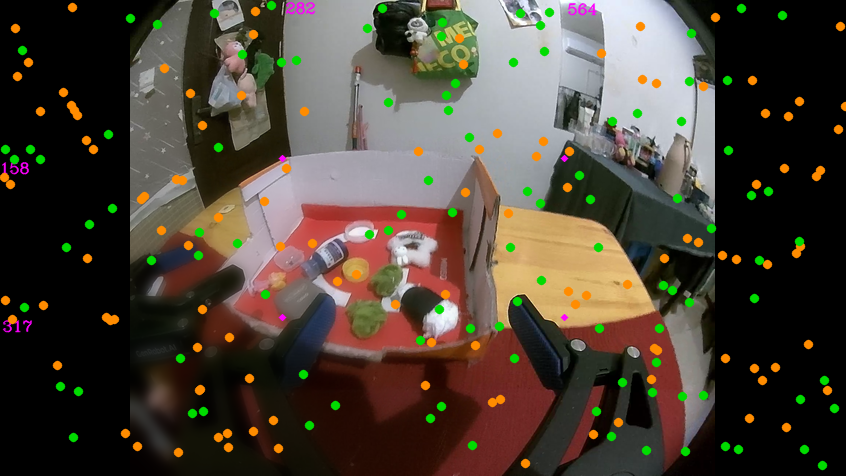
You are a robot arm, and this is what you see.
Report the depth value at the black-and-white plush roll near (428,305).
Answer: 0.184 m
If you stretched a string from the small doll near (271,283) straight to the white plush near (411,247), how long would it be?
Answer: 0.175 m
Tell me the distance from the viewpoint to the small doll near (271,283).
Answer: 0.208 m
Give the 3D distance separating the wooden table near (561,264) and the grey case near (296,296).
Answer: 0.329 m
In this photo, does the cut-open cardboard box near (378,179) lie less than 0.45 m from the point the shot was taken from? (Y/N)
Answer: Y
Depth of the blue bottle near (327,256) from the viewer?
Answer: 0.239 m
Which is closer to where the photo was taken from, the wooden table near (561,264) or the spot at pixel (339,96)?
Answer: The wooden table near (561,264)
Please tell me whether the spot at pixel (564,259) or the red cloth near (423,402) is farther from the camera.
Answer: The spot at pixel (564,259)
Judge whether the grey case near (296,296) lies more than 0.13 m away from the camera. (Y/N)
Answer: Y
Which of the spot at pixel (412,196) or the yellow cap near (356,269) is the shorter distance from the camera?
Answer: The yellow cap near (356,269)
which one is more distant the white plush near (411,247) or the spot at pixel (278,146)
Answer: The spot at pixel (278,146)
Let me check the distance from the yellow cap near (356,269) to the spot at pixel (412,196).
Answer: 0.128 m
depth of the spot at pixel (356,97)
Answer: 1.083 m
